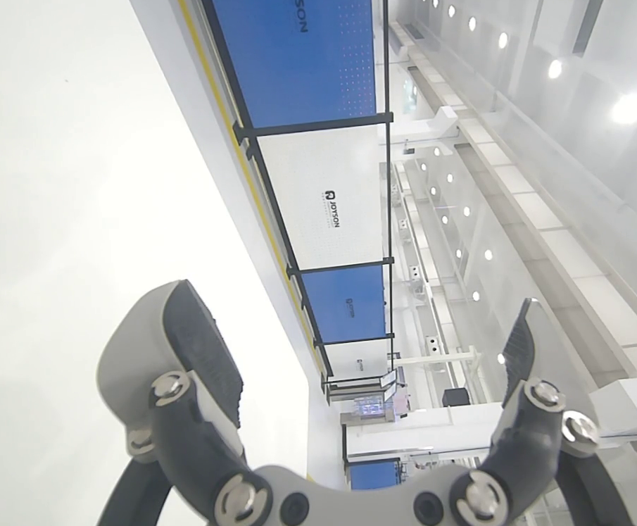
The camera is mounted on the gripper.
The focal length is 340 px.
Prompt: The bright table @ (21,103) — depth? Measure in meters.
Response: Roughly 0.235 m

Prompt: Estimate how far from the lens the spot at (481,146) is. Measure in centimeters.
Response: Roughly 472.9 cm

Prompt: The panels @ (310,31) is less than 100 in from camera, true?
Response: Yes

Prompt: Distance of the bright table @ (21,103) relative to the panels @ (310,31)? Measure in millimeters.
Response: Roughly 2212 mm

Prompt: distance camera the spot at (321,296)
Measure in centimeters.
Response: Roughly 320.8 cm

